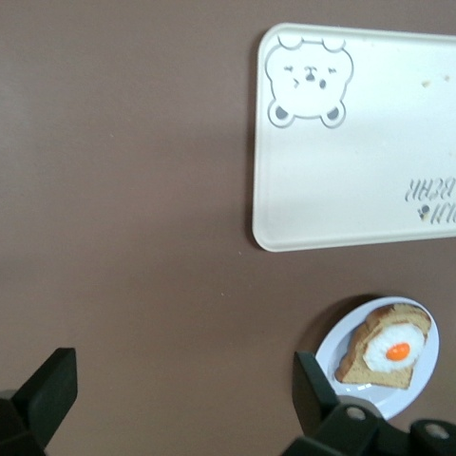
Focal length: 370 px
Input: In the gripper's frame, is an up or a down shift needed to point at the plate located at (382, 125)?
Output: Move up.
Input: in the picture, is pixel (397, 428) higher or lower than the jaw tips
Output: In the picture, pixel (397, 428) appears lower than the jaw tips.
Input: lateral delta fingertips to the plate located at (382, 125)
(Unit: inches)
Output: Roughly 9.3 inches to the right.
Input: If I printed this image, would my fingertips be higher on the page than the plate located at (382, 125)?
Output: No.
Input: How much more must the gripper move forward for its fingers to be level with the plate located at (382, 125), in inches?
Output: About 13.1 inches.
